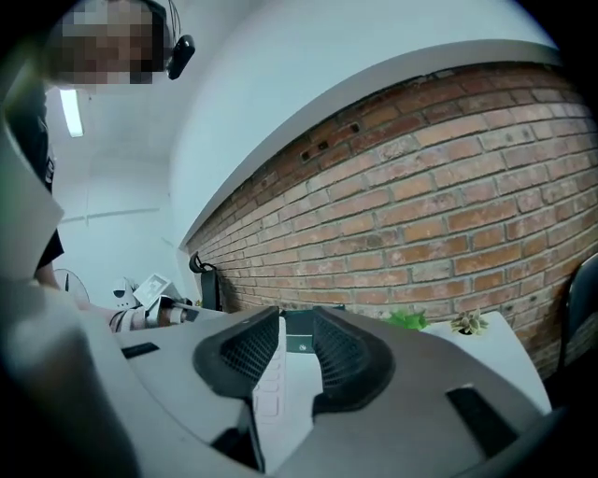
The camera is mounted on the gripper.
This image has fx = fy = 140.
**From the camera's point of view, is the point at (223, 261) or the point at (360, 243) farther away?**
Of the point at (360, 243) and the point at (223, 261), the one sitting further away is the point at (223, 261).

**From the camera's point of view, is the point at (219, 159) or the point at (234, 229) farther away?**
Of the point at (234, 229) and the point at (219, 159), the one sitting further away is the point at (234, 229).

**From the camera's point of view, is the point at (291, 304) or the point at (337, 292) farther away?**
Of the point at (337, 292) and the point at (291, 304), the one sitting further away is the point at (291, 304).

**What's the range from the camera to the point at (294, 274)?**
Seen from the camera, the point at (294, 274) lies at a depth of 59.8 centimeters.

